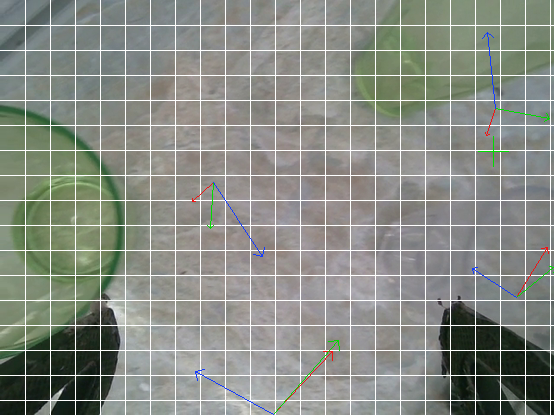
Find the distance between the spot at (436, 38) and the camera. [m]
0.154 m.

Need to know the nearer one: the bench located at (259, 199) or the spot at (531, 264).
The bench located at (259, 199).

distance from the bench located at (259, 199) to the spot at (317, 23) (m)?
0.131 m.

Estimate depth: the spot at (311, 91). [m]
0.234 m.

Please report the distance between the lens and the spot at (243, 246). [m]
0.218 m.

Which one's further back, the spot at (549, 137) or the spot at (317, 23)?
The spot at (549, 137).

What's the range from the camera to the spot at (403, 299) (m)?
0.242 m.

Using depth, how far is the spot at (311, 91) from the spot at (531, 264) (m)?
0.223 m.

